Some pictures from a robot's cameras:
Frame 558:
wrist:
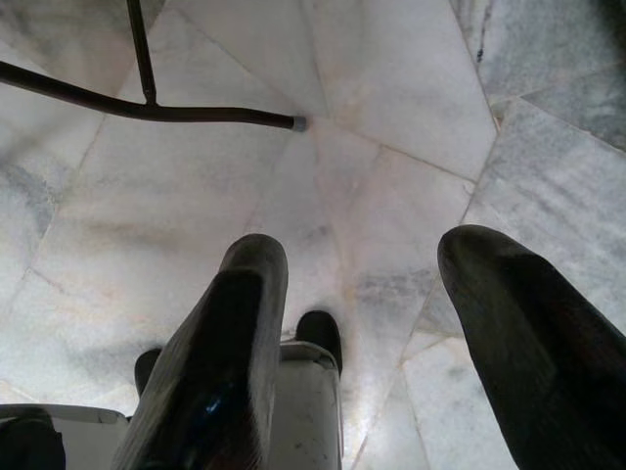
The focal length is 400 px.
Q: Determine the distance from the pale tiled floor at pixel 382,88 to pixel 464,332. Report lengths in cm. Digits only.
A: 64
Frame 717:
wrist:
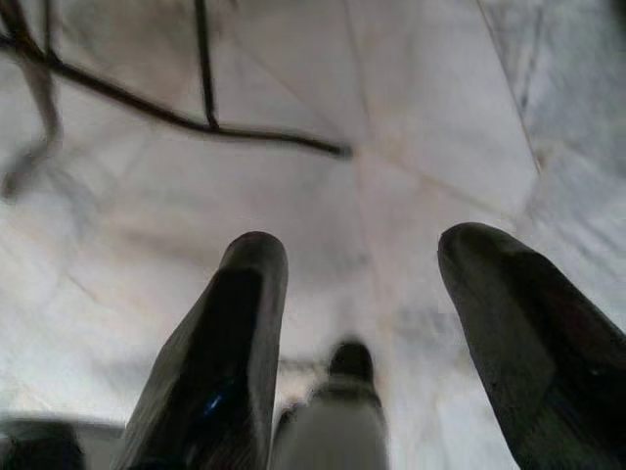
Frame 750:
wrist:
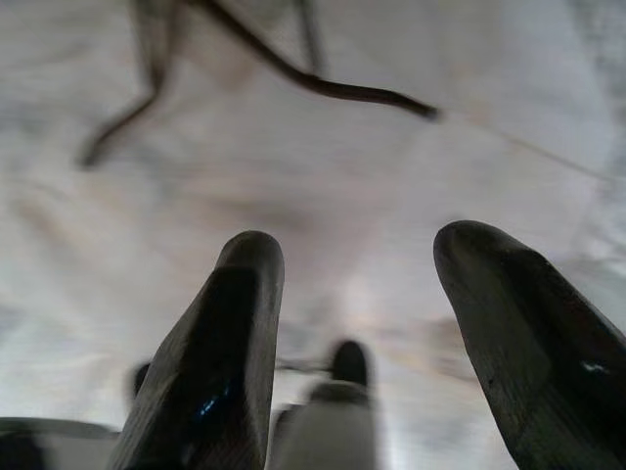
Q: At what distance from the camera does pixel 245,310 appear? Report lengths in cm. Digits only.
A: 6
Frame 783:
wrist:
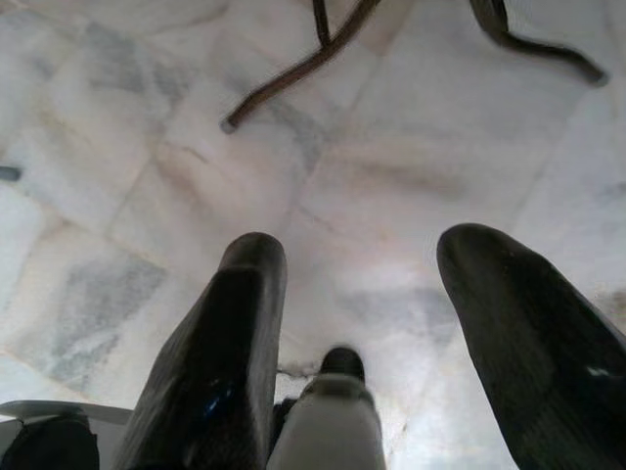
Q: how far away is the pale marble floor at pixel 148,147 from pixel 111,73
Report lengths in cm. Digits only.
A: 21
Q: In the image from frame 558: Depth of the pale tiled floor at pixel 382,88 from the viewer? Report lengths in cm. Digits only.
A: 67
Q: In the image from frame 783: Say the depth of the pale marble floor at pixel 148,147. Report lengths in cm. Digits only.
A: 72
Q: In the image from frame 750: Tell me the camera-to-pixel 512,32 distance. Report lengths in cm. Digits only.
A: 74
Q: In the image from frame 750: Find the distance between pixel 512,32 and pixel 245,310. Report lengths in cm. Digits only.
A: 87
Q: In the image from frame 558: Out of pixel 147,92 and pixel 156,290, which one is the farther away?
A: pixel 156,290
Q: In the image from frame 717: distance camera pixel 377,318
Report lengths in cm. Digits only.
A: 63
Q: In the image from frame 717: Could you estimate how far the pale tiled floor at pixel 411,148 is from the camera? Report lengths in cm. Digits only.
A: 68
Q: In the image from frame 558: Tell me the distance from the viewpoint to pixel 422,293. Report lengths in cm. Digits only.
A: 63
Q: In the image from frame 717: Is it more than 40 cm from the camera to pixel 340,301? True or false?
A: true
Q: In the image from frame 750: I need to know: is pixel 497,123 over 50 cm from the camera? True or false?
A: true
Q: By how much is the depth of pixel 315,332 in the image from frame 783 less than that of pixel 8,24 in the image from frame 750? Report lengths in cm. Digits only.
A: 17
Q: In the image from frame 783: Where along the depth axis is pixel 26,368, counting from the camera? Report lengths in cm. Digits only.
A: 67
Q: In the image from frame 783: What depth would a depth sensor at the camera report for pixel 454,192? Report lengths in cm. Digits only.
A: 64
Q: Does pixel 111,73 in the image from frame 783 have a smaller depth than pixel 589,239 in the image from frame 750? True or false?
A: false
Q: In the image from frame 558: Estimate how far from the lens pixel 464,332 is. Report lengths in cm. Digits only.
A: 10
